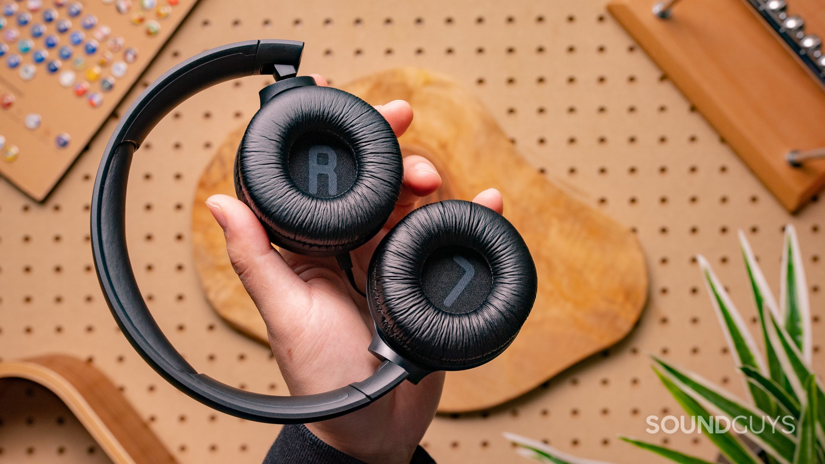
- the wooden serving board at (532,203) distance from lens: 0.427 m
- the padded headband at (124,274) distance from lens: 0.230 m
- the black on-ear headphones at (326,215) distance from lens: 0.235 m
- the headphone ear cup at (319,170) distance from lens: 0.251 m
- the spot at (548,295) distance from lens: 0.422 m
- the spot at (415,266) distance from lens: 0.243 m
